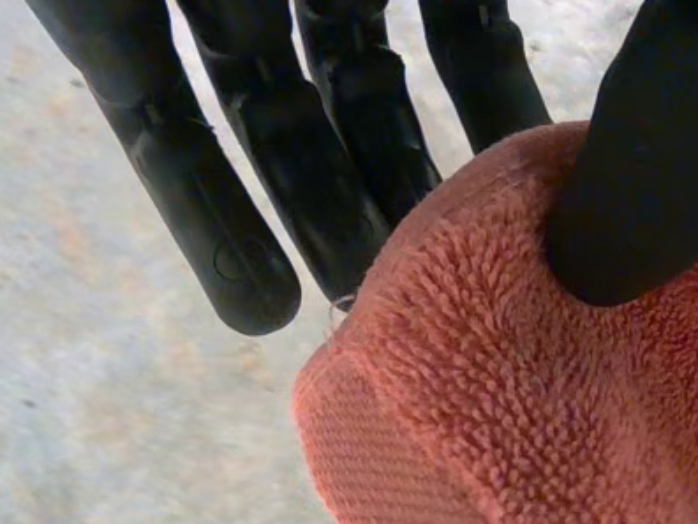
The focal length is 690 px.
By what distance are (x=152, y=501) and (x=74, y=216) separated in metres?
0.290

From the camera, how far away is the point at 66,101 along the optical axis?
2.483 feet

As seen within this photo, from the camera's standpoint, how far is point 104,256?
2.345ft

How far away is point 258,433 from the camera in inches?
26.48

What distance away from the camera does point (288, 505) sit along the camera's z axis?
65.5 cm

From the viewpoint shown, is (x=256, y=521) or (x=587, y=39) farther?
(x=587, y=39)

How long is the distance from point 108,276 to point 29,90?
212mm

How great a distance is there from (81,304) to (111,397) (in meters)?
0.096

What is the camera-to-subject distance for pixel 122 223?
724 mm

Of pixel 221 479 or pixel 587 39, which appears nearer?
pixel 221 479

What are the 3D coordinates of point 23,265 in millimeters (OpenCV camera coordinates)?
(-311, 6, 710)

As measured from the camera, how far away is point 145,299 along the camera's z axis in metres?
0.704

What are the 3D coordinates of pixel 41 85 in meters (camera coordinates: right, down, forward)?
(-0.308, -0.177, 0.760)

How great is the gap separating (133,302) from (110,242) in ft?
0.214

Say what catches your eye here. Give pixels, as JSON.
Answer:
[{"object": "towel", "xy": [665, 475]}]

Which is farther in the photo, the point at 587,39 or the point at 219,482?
the point at 587,39

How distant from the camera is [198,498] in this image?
0.657 metres

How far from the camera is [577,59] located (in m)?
0.782
